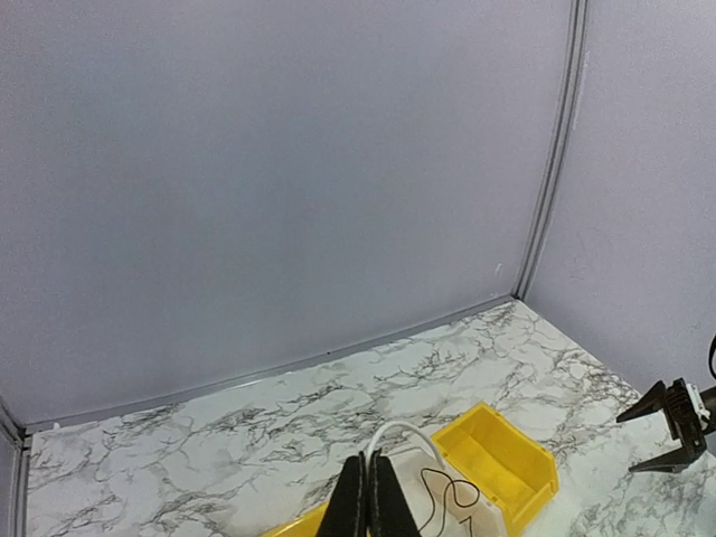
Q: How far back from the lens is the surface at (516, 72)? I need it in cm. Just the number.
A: 61.4
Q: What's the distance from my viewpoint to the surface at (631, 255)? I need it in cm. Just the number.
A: 66.6
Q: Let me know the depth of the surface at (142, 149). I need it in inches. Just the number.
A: 15.8
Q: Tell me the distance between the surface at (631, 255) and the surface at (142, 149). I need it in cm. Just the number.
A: 89.4
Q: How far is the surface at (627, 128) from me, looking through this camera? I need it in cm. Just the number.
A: 60.7
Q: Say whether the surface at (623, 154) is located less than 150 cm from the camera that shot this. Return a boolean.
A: True
